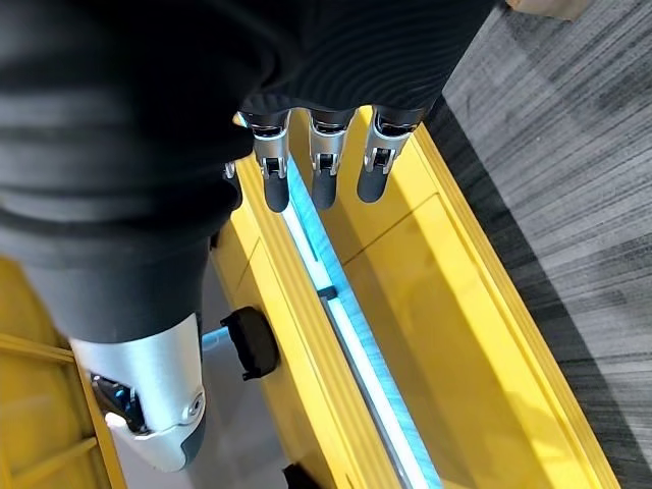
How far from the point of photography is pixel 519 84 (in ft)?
1.88

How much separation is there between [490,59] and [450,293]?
444 millimetres

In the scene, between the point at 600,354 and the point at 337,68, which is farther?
the point at 600,354

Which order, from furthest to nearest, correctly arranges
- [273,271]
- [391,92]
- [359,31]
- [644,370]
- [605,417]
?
1. [605,417]
2. [644,370]
3. [273,271]
4. [391,92]
5. [359,31]

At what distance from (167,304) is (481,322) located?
0.60 m

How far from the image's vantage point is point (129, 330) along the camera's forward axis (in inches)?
2.46

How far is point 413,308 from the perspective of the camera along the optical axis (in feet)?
2.29

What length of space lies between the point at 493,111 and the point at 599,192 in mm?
236

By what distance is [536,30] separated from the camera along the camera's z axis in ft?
1.73

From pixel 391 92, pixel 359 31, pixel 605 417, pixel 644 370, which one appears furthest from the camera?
pixel 605 417

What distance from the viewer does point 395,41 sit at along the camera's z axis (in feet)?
0.23

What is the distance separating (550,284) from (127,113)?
0.75m

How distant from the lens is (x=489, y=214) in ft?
2.25

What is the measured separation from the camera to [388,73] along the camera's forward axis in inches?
3.22

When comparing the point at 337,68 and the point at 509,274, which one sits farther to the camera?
the point at 509,274

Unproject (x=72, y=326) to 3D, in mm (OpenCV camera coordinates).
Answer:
(-45, 12, 61)

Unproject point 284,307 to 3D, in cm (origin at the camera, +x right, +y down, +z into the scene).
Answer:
(-3.2, 5.9, 40.2)

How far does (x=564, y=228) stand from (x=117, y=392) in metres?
0.71

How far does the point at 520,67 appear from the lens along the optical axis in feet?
1.85

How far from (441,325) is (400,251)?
16.9 cm

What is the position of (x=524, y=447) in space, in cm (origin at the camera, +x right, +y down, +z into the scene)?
(36.8, 32.4, 55.5)

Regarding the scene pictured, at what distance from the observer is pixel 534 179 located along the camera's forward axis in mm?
593

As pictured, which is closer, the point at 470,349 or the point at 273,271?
the point at 273,271
